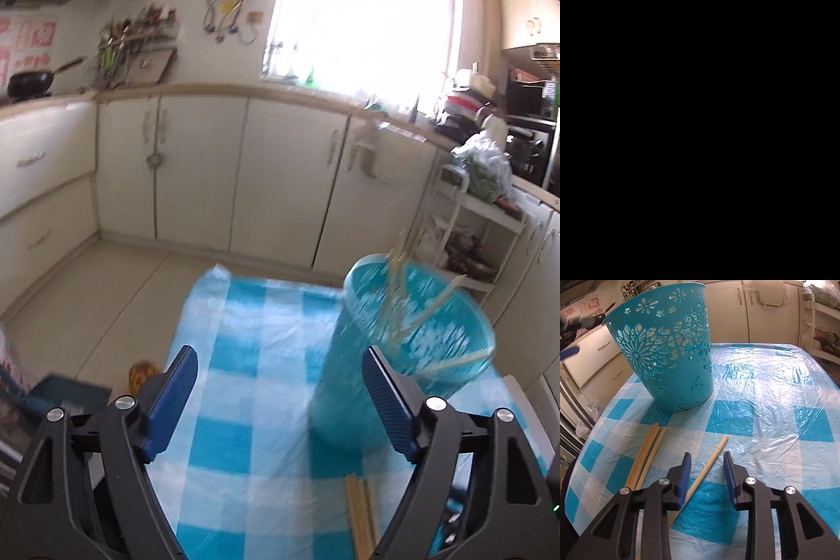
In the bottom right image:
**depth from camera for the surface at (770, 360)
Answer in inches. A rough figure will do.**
approx. 9in

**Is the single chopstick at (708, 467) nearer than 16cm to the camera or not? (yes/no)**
yes

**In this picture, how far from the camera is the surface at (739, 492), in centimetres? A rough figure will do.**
approx. 7cm

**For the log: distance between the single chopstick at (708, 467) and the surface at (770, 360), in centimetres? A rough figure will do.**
approx. 24cm

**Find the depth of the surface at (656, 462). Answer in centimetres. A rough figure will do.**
approx. 14cm

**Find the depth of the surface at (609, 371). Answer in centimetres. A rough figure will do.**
approx. 93cm

